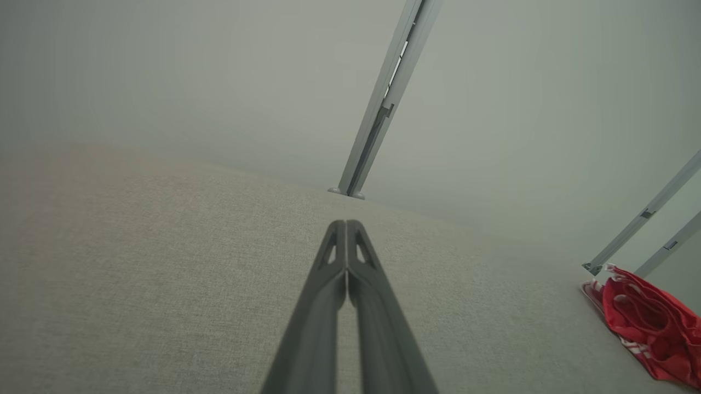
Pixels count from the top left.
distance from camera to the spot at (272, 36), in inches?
22.4 inches, roughly.
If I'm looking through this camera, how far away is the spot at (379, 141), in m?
The spot at (379, 141) sits about 0.725 metres away.
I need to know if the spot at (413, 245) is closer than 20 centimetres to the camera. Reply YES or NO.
NO
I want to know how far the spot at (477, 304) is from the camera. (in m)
Roughly 0.324 metres from the viewpoint.
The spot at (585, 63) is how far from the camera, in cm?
I'd estimate 64.3 centimetres.
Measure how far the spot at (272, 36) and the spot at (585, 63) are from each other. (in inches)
roughly 30.0 inches
